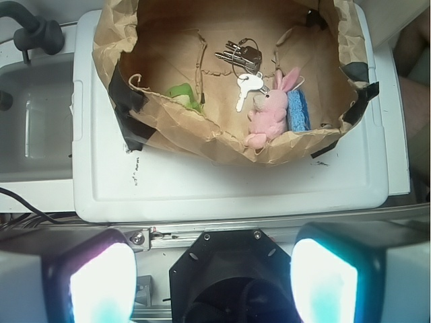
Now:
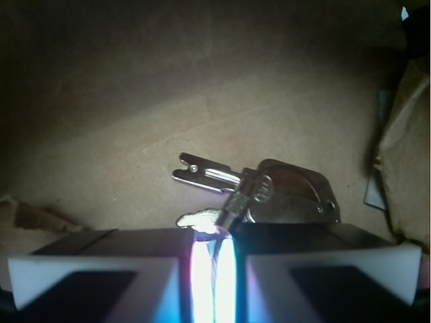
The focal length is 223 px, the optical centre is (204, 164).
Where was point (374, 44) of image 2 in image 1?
[296, 20]
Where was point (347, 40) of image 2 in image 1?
[286, 17]
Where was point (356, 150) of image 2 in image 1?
[274, 46]
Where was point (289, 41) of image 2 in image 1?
[267, 14]
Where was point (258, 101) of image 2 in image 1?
[253, 27]
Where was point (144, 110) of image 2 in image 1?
[225, 22]
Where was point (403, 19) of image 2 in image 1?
[307, 14]
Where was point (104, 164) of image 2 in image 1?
[213, 31]
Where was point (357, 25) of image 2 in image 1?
[290, 13]
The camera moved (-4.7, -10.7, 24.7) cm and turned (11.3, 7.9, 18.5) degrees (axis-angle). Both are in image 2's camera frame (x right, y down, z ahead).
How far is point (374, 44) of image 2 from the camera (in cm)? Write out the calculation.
Match in image 1: (296, 20)
Lens distortion: too large to triangulate
Estimated depth ≈ 8.3 cm
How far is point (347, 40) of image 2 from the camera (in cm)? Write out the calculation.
Match in image 1: (286, 17)
Lens distortion: too large to triangulate
Estimated depth ≈ 8.1 cm
